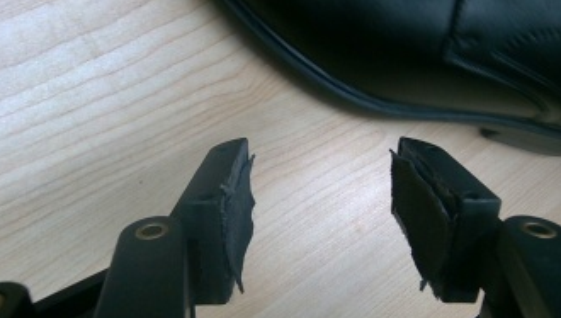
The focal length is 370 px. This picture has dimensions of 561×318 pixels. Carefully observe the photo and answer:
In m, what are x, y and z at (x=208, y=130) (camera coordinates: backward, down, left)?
(-0.188, -0.014, 0.036)

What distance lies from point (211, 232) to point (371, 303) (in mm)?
151

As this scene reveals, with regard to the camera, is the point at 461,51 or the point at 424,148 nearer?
the point at 424,148

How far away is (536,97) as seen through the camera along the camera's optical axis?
0.573 ft

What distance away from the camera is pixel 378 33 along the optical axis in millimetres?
164

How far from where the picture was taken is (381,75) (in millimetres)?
179

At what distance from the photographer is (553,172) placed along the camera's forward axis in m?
0.24

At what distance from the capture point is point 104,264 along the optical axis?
17.1 cm

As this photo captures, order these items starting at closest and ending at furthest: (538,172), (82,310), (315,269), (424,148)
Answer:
(82,310) → (424,148) → (315,269) → (538,172)

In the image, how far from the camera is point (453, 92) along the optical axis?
18.1 centimetres

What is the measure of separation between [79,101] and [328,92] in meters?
0.12

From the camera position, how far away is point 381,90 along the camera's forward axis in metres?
0.19

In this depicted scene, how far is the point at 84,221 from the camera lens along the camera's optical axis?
0.17 metres

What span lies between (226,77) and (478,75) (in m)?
0.12

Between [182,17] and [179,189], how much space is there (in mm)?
86

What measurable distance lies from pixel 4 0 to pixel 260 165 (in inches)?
5.37

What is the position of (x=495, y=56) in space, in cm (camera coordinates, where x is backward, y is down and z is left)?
(-16.3, -4.6, -9.7)

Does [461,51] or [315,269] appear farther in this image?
[315,269]

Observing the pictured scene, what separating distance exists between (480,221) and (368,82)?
121mm

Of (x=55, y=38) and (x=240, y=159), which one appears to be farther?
(x=55, y=38)

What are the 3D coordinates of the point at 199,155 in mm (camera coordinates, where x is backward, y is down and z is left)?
(-186, -2, 40)

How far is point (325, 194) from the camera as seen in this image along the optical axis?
0.20m

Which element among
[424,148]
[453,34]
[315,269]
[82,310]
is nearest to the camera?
[82,310]
